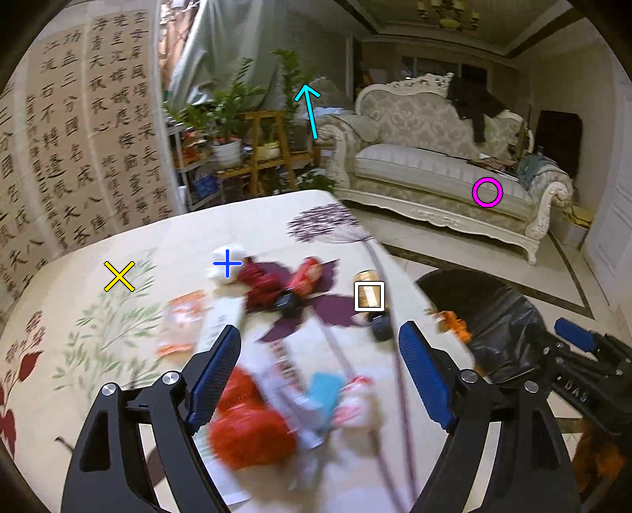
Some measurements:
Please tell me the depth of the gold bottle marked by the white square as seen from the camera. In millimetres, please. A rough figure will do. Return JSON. {"result_mm": 215}
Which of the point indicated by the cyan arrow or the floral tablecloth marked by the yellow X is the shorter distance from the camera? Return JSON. {"result": "floral tablecloth marked by the yellow X"}
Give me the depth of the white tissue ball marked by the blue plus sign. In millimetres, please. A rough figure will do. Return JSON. {"result_mm": 248}
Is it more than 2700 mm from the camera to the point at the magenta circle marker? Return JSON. {"result": false}
